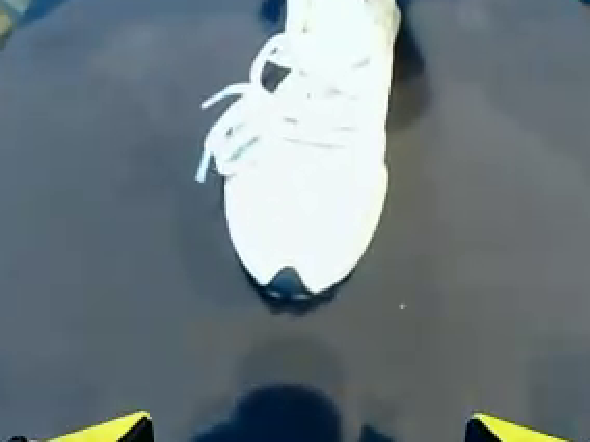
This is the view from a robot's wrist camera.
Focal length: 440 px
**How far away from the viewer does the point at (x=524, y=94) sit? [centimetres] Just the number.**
34.4

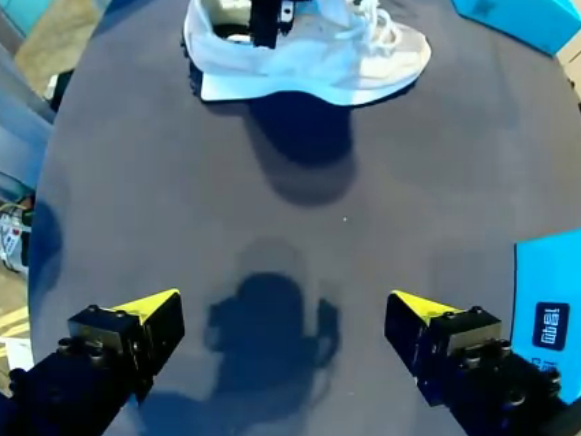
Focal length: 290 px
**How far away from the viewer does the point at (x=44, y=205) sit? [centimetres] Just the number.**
27.6

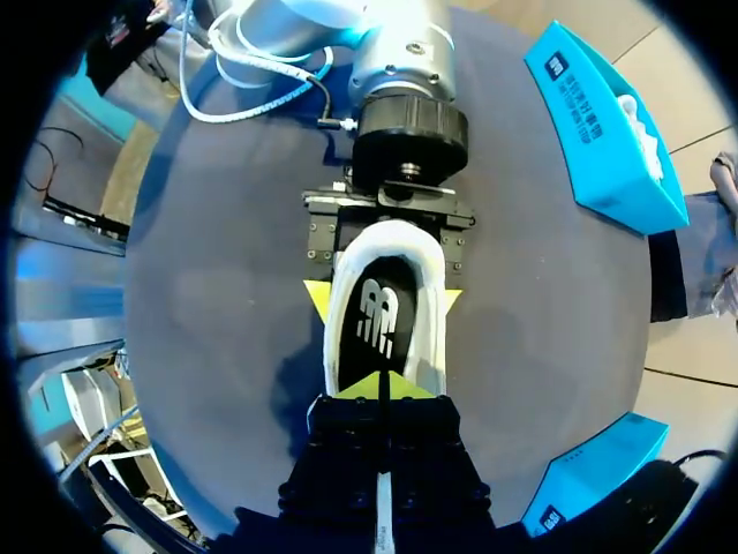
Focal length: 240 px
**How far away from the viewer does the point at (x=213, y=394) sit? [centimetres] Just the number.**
20.0

